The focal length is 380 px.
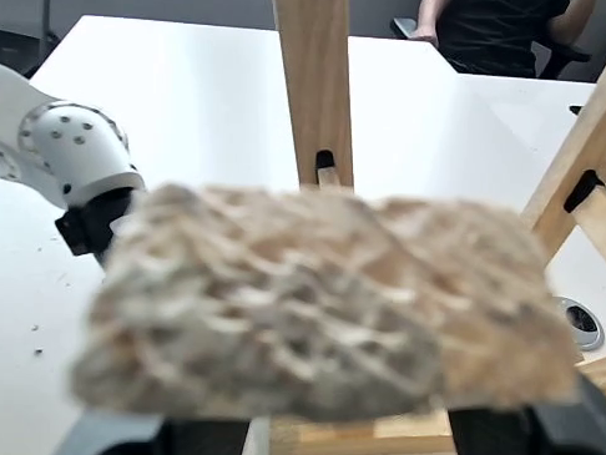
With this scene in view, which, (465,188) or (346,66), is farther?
(465,188)

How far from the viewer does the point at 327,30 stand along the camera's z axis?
125 millimetres

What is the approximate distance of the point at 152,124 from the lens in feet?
1.626

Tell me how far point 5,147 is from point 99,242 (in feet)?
0.248

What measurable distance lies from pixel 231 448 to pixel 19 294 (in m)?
0.296

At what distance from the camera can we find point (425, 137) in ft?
1.733

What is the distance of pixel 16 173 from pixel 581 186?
319mm

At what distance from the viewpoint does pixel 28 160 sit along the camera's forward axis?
0.242m

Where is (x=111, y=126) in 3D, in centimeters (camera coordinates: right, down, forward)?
(-11.7, -6.1, 25.6)

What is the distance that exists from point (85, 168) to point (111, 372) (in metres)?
0.214

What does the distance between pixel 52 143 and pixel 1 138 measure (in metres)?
0.031

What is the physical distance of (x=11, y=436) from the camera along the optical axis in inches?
8.78

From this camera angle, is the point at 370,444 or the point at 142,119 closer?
the point at 370,444

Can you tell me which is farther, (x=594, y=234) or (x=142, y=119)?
(x=142, y=119)

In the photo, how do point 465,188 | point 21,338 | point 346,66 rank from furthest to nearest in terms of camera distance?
point 465,188, point 21,338, point 346,66

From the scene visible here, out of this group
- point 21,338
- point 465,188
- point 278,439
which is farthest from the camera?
point 465,188

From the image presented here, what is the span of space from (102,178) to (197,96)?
0.359m

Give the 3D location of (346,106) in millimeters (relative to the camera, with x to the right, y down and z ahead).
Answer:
(15, -42, 137)

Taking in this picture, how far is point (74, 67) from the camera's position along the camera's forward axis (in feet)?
1.938

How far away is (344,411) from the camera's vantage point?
0.160 feet

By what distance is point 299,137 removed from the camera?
14.2cm

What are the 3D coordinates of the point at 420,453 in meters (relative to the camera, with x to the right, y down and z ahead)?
(0.074, 0.143, 0.220)

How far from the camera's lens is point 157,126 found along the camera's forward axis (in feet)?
1.613
